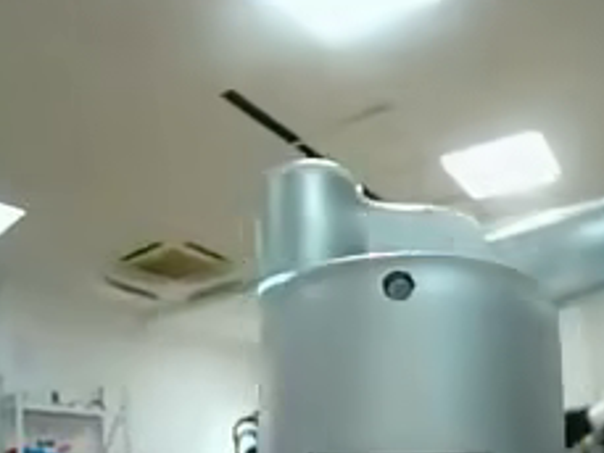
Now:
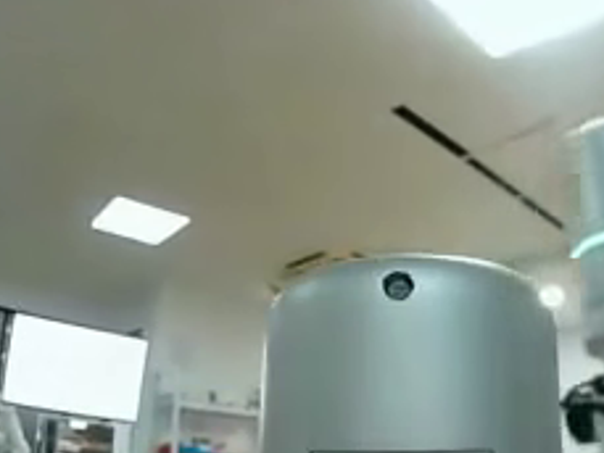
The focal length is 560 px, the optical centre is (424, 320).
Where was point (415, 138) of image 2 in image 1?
[244, 124]
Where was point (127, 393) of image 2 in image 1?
out of view
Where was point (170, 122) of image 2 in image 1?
[3, 109]
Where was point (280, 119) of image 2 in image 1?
[111, 105]
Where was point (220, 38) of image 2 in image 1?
[53, 20]
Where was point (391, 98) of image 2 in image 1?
[221, 83]
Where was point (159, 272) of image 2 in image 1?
out of view
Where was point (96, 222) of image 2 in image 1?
out of view
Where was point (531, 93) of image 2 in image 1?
[364, 77]
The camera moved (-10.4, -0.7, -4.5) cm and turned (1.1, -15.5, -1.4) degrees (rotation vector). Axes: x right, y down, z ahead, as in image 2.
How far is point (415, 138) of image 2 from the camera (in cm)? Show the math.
Same point in image 1: (244, 124)
Lens distortion: too large to triangulate
Estimated depth ≈ 288.7 cm
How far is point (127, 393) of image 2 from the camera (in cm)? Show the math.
Same point in image 1: out of view, so can't triangulate
Estimated depth ≈ 210.7 cm
